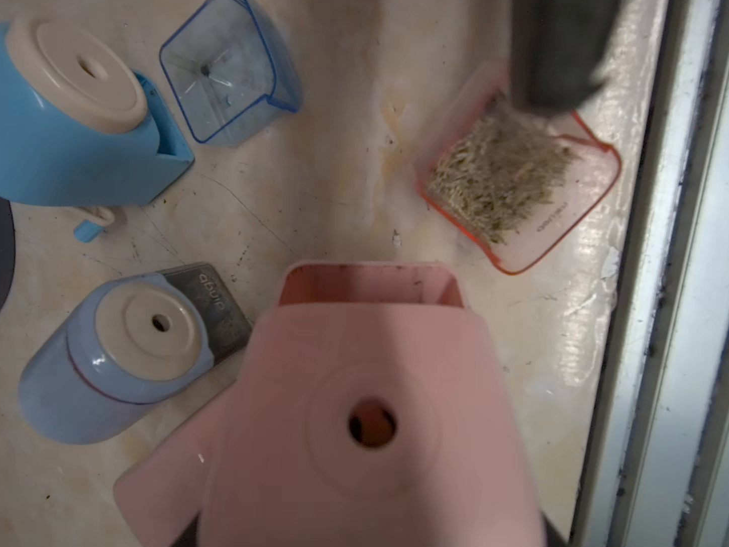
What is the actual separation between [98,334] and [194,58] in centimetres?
15.4

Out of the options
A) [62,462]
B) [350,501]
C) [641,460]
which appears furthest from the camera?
[62,462]

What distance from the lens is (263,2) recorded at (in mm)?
183

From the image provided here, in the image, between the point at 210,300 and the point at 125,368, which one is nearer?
the point at 125,368

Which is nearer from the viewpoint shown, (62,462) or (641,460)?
(641,460)

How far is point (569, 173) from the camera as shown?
15.9cm

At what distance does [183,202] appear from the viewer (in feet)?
0.712

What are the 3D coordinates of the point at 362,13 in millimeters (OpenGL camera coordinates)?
(-1, 123, -170)

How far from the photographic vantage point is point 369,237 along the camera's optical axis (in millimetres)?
188

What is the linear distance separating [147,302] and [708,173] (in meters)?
0.254

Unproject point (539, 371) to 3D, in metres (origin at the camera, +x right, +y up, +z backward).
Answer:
(0.092, -0.048, -0.177)

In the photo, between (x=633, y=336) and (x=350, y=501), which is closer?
(x=350, y=501)

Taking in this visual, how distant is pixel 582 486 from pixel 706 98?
186mm

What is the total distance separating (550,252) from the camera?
166 millimetres

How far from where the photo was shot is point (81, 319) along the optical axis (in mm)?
138

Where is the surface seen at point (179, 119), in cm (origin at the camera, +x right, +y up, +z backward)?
(-11.3, 8.8, -20.8)

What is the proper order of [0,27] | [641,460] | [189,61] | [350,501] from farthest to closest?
[189,61] → [641,460] → [0,27] → [350,501]

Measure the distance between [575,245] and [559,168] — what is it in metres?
0.036

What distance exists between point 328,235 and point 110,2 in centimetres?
19.2

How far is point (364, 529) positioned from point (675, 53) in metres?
0.205

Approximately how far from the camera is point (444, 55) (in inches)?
6.43

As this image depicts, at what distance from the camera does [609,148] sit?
15.4cm

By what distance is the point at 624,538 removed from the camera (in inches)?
7.11
